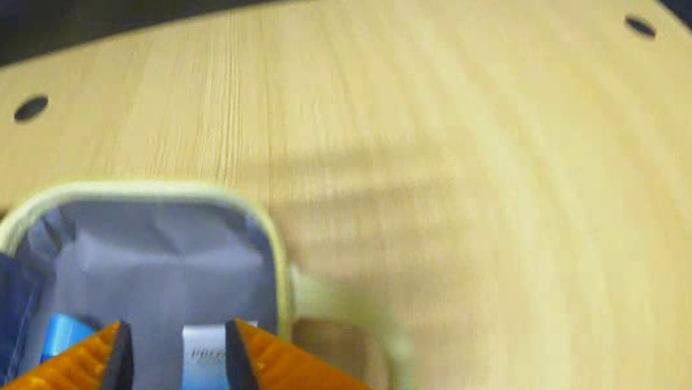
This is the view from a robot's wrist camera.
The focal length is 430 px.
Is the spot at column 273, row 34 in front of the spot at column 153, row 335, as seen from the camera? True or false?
False.

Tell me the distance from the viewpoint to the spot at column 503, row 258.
Approximately 12 in.

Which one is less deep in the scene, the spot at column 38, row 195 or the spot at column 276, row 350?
The spot at column 276, row 350.

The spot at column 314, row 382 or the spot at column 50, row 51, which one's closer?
The spot at column 314, row 382.

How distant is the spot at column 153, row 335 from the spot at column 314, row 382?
Approximately 8 in.

